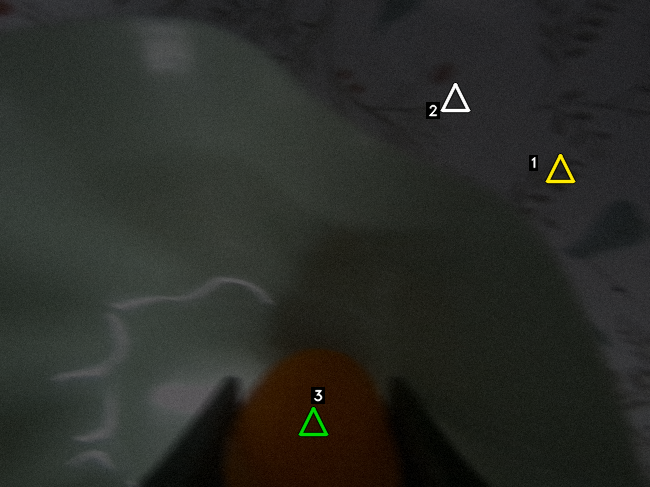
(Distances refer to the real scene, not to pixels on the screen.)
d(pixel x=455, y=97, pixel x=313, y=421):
11.5 cm
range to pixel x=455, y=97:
10.6 cm
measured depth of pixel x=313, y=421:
7.3 cm
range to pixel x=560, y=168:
10.9 cm
